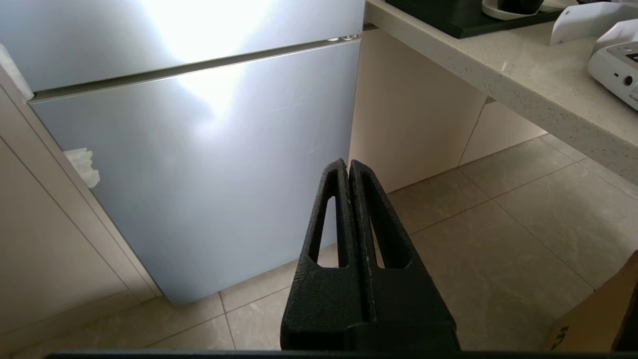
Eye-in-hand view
The camera sees the spot at <218, 185> at a depth of 761 millimeters.
Seen from the camera, the spot at <192, 20> lies at a depth of 527 millimeters.
The range from the camera to the spot at <255, 275> is 1108 millimeters.
Straight-line distance, the spot at <125, 80> to the spot at <192, 20>: 152 millimeters.
